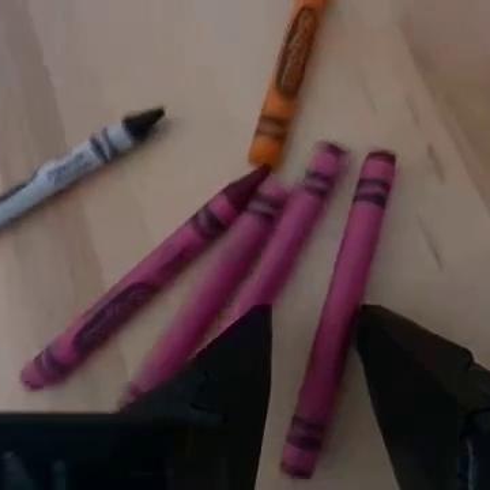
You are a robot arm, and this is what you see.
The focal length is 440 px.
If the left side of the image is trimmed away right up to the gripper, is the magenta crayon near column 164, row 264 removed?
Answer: yes
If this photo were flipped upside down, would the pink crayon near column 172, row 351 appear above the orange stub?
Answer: yes
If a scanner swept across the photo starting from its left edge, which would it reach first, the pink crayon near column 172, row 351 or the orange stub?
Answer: the pink crayon
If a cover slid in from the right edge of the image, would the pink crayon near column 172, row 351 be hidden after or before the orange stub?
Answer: after
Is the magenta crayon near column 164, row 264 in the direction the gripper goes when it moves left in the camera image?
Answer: yes
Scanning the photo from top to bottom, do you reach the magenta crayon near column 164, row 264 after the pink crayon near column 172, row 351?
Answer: no
